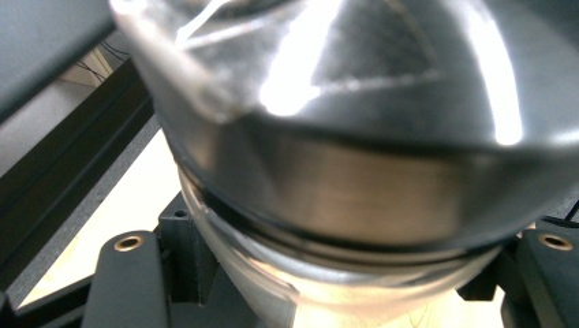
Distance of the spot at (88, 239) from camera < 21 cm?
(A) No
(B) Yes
(A) No
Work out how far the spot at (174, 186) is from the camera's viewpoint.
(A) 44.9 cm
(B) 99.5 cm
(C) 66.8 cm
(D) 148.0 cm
(A) 44.9 cm
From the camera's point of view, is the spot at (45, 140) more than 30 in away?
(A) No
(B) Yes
(B) Yes
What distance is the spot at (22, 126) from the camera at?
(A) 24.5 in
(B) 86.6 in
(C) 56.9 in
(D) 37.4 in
(C) 56.9 in
